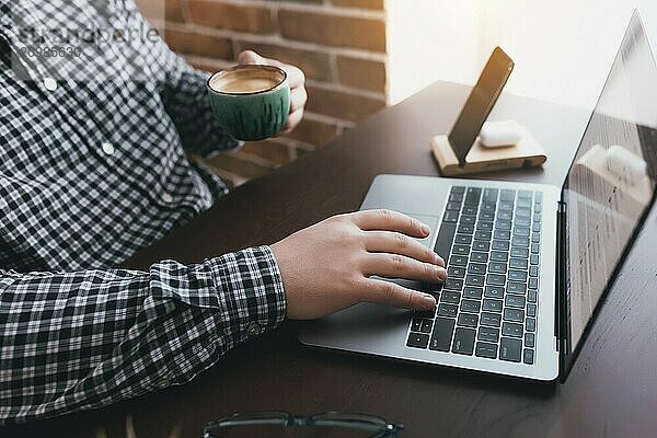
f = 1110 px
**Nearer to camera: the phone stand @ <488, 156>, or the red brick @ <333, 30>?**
The phone stand.

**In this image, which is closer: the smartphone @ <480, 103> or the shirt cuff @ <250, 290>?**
The shirt cuff.

